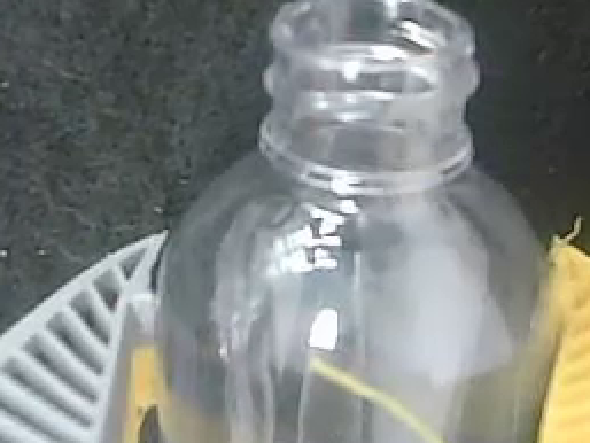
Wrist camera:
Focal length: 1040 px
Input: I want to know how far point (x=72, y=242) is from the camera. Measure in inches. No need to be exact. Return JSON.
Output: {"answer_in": 5}
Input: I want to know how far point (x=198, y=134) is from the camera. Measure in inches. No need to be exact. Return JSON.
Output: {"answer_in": 5}
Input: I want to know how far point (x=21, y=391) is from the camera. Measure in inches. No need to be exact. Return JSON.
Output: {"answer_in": 4}
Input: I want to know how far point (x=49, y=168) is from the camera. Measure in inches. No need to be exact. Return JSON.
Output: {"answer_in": 5}
